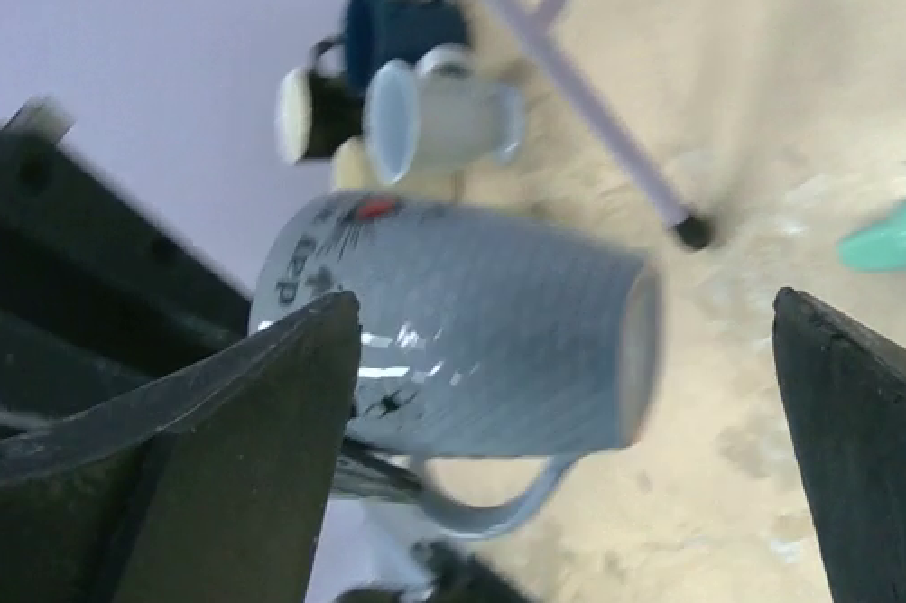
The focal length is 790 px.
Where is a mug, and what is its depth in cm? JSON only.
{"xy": [508, 372], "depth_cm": 17.4}
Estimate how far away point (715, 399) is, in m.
0.44
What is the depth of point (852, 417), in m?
0.11
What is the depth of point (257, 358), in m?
0.11
